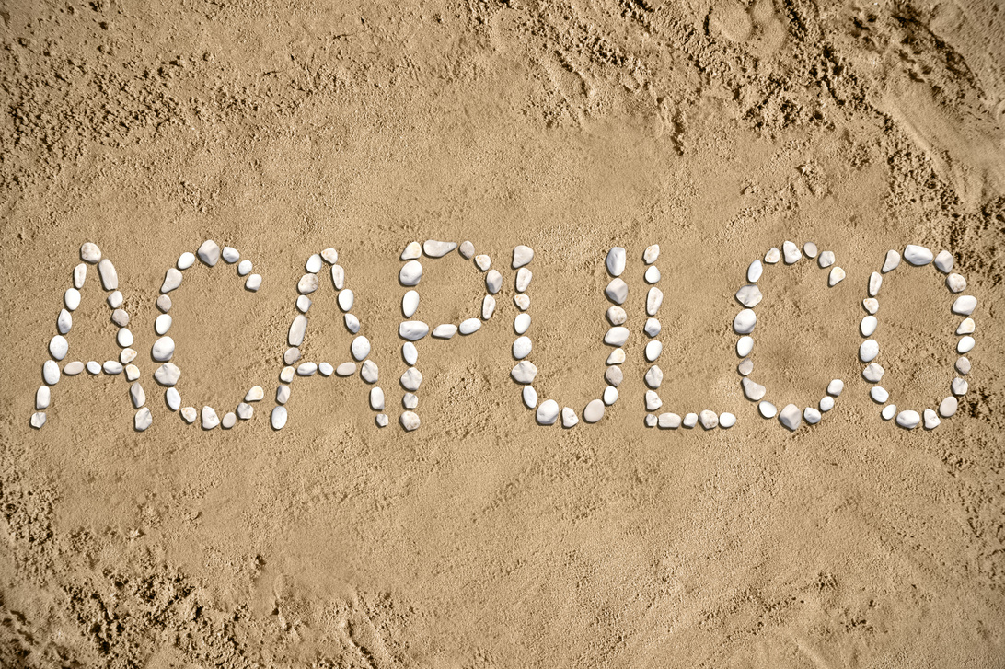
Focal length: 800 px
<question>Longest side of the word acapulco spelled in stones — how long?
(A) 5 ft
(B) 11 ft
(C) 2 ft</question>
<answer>A</answer>
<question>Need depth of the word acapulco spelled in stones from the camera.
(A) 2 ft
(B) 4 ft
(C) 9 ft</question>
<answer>B</answer>
